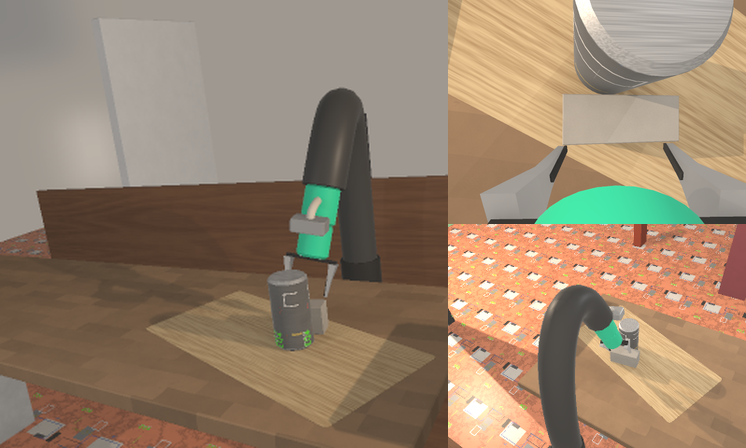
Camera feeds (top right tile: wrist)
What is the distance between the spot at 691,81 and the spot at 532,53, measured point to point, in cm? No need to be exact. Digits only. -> 17
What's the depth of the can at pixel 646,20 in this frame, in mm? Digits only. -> 61
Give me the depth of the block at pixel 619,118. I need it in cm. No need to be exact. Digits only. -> 13
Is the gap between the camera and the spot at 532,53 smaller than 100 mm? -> No.
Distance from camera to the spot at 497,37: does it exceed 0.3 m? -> No.
